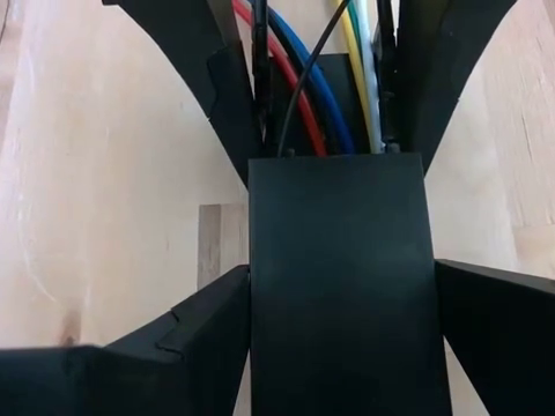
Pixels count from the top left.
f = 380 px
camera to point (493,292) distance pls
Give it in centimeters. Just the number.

7.7

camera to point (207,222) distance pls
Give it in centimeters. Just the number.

16.2

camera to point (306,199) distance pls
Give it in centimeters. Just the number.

10.3

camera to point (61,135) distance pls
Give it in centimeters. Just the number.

17.9

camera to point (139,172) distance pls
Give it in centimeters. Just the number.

17.1

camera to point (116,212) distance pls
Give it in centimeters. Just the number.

16.6

